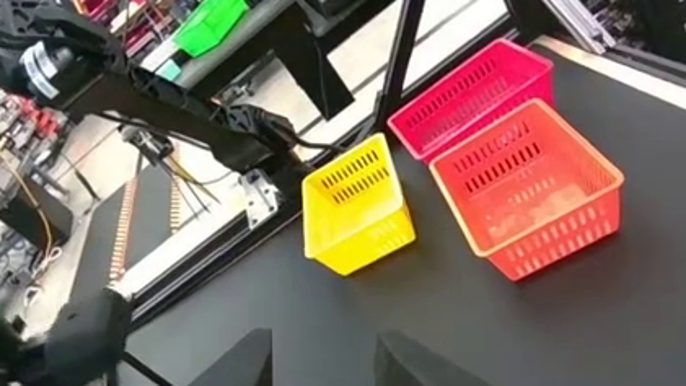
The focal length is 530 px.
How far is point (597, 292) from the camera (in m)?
0.378
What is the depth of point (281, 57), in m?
1.008
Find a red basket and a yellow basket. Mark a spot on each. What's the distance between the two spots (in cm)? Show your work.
Red basket: pixel (502, 77), depth ≈ 58.9 cm
Yellow basket: pixel (354, 183), depth ≈ 64.0 cm
Offset in the image plane ≈ 19.5 cm
Depth offset = 64.0 − 58.9 = 5.1 cm
Total distance = √(offset in the image plane² + depth offset²) = √(19.5² + 5.1²) = 20.2 cm
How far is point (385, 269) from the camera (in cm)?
54.0
